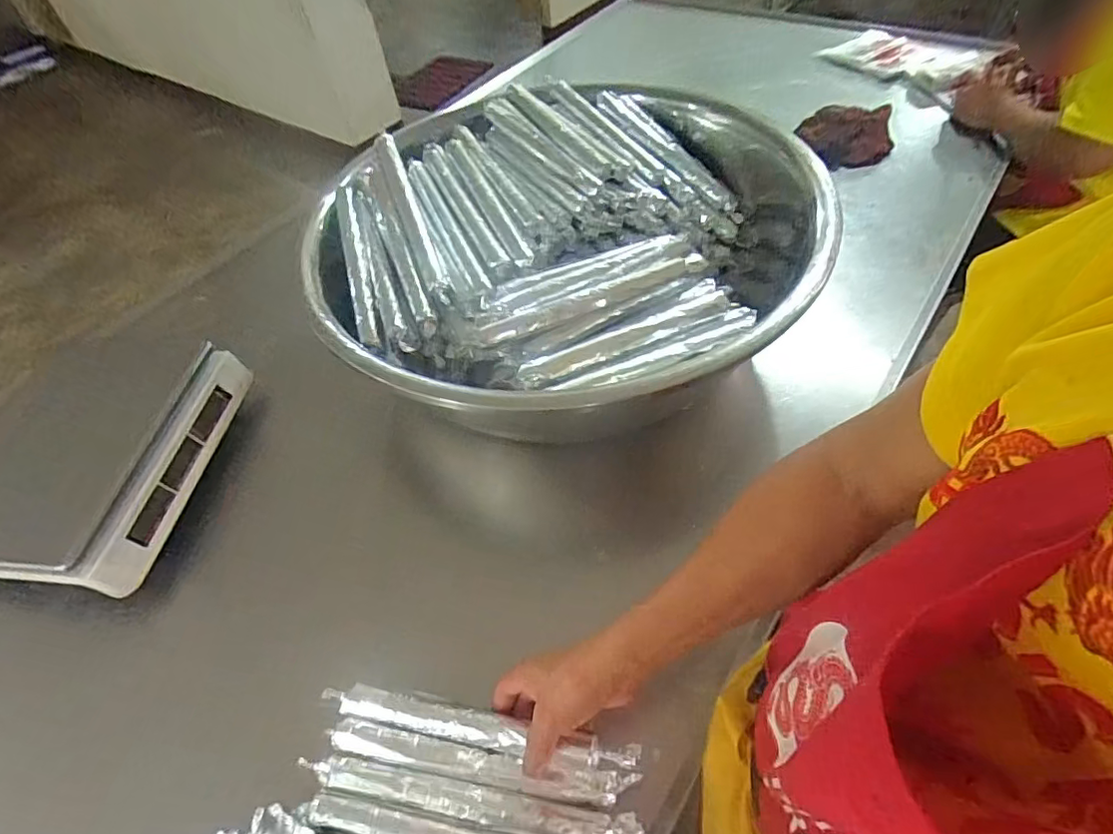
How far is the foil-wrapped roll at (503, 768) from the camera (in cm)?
49.8
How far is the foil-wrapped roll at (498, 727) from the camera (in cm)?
50.9
